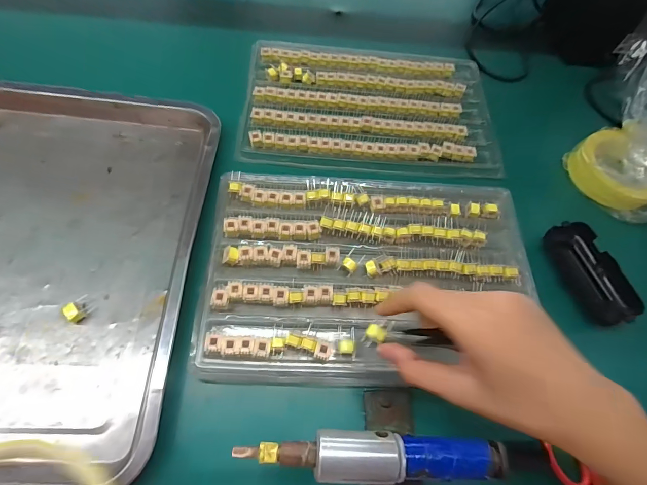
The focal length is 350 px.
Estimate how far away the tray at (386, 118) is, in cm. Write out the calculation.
Endpoints: (241, 116), (497, 141)
Real size: about 34.2 cm
Size in pixels = sqrt((497 - 241)^2 + (141 - 116)^2) = 257 px
Distance from the camera = focal length * real size / size in pixels = 350 * 34.2 / 257 = 46.6 cm
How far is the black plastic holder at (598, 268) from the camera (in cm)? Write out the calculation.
Endpoints: (562, 222), (629, 322)
Real size: about 13.0 cm
Size in pixels = sqrt((629 - 562)^2 + (322 - 222)^2) = 120 px
Distance from the camera = focal length * real size / size in pixels = 350 * 13.0 / 120 = 37.9 cm
